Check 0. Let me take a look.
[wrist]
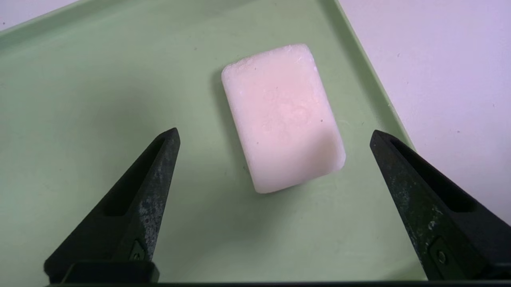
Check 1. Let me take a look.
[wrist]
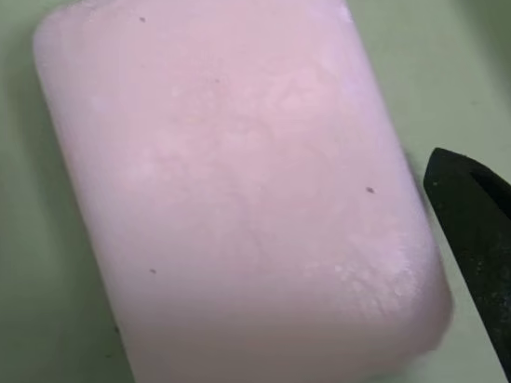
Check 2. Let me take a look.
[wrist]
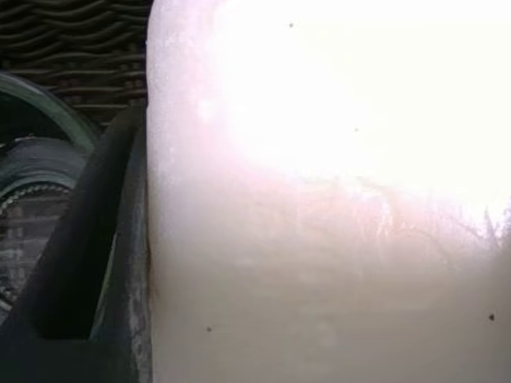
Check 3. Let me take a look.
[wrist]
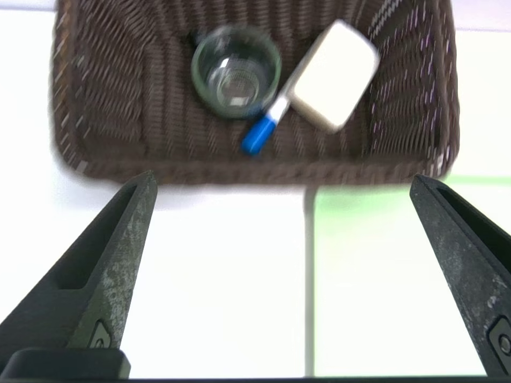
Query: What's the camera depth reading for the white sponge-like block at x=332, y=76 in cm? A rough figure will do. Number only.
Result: 32
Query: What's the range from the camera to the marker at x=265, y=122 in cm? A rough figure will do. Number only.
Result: 33
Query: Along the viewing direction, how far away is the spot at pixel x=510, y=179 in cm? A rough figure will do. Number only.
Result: 35
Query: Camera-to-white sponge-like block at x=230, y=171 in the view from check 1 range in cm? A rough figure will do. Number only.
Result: 11
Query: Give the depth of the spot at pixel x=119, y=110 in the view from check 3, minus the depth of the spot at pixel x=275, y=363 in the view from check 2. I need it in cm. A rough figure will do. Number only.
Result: 17
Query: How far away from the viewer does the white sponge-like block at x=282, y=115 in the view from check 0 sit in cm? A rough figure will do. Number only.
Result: 15
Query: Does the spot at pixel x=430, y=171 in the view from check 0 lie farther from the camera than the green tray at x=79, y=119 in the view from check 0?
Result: Nope
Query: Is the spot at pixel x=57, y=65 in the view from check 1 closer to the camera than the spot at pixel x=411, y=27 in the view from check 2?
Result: Yep
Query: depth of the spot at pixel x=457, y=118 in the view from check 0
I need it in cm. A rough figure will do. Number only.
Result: 19
